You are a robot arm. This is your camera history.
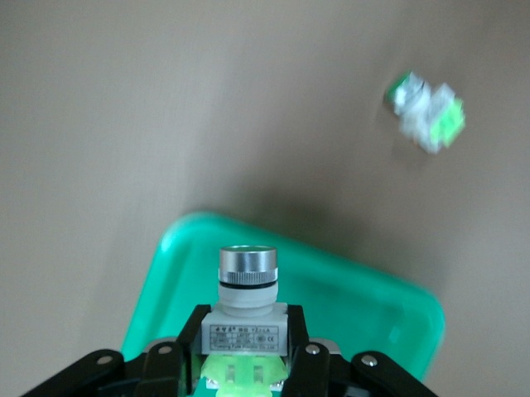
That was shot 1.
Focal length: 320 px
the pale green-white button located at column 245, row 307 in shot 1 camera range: 141 mm
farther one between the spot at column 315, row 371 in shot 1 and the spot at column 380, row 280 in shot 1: The spot at column 380, row 280 in shot 1
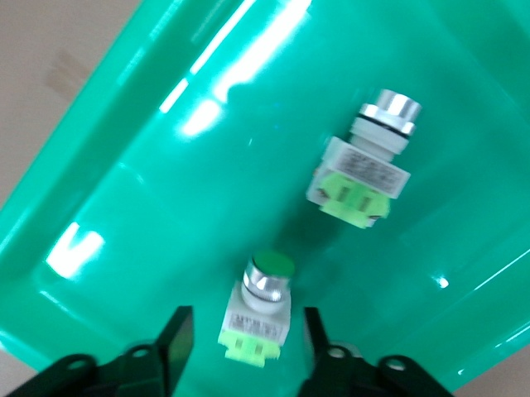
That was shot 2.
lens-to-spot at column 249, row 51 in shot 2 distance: 160 mm
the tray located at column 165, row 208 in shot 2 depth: 192 mm
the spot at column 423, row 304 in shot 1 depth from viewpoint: 281 mm
